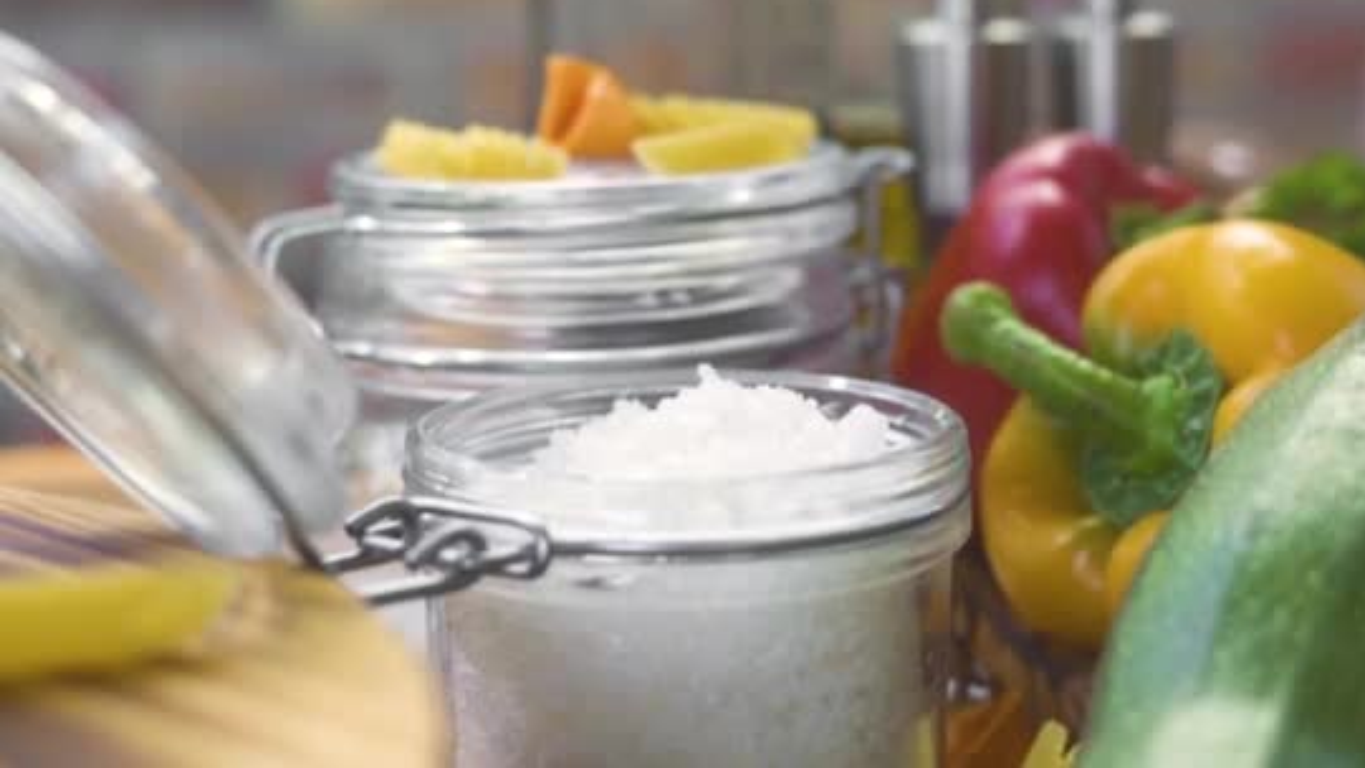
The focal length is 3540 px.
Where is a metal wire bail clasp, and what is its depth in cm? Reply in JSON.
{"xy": [441, 546], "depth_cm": 54.7}
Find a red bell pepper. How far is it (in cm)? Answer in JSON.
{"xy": [1027, 258], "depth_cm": 77.8}
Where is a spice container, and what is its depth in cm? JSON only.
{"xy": [587, 281], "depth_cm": 69.1}
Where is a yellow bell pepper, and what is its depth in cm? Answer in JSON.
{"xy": [1136, 402], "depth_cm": 66.2}
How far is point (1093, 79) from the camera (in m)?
0.89
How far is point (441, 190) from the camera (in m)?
0.69
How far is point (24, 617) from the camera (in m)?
0.51
